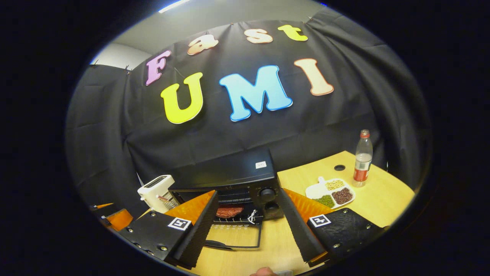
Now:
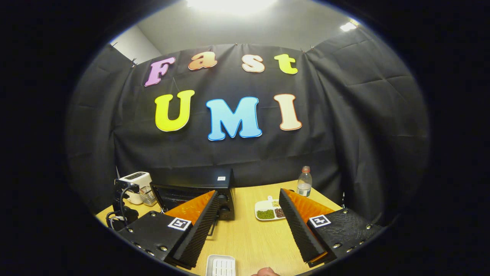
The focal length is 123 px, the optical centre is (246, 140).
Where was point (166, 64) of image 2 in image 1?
[162, 58]
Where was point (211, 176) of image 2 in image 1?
[246, 165]
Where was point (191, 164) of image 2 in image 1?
[218, 154]
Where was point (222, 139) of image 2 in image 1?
[248, 117]
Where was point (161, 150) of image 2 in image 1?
[180, 146]
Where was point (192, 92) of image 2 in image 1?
[199, 74]
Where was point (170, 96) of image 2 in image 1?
[176, 85]
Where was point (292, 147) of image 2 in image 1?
[330, 113]
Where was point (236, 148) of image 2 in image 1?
[266, 125]
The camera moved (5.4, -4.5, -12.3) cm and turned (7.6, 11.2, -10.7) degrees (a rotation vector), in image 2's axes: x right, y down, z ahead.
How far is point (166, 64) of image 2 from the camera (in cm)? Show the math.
In image 1: (162, 58)
Lens distortion: too large to triangulate
Depth ~ 67.7 cm
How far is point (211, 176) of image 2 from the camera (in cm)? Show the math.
In image 1: (246, 165)
Lens distortion: too large to triangulate
Depth ~ 47.2 cm
